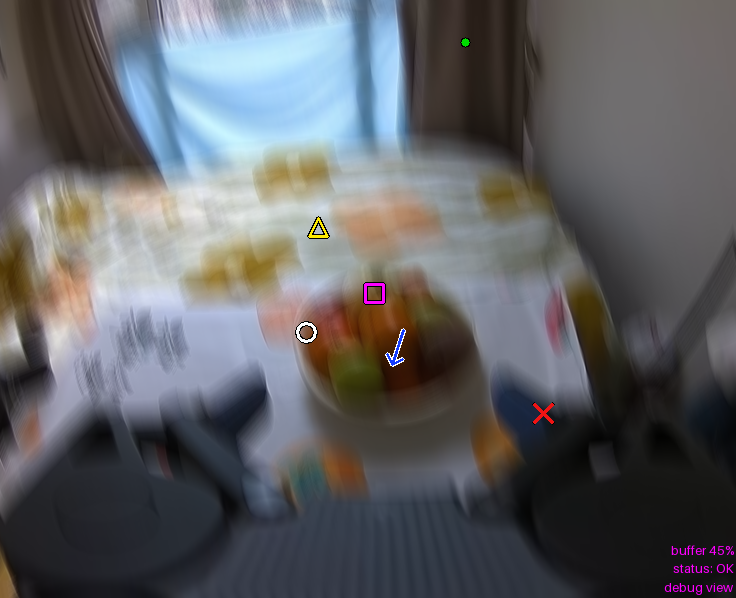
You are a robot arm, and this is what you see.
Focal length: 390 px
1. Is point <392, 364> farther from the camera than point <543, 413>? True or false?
true
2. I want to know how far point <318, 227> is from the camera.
1.016 metres
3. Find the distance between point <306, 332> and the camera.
0.444 metres
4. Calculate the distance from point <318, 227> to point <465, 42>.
0.934 metres
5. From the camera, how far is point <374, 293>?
0.437 metres
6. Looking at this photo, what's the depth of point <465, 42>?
1.204 metres
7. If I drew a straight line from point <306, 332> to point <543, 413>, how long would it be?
0.367 metres
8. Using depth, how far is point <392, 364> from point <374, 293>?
0.088 metres
